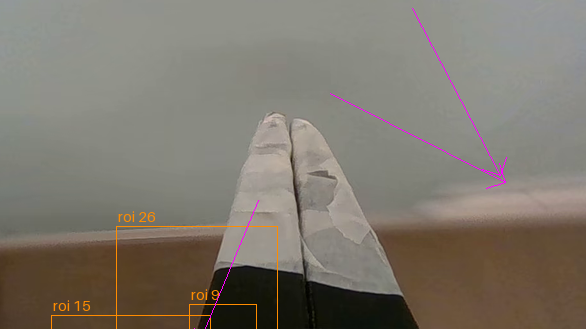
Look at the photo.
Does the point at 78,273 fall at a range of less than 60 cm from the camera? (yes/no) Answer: No.
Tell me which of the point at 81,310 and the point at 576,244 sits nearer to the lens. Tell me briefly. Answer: The point at 81,310 is in front.
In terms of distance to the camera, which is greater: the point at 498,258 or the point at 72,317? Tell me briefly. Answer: The point at 498,258 is more distant.
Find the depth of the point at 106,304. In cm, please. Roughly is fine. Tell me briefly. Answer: About 81 cm.
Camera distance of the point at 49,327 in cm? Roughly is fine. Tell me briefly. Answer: 79 cm from the camera.
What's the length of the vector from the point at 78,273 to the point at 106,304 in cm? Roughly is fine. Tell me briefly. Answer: My estimate is 9 cm.
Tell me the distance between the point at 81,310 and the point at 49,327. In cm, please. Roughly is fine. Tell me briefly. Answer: About 7 cm.
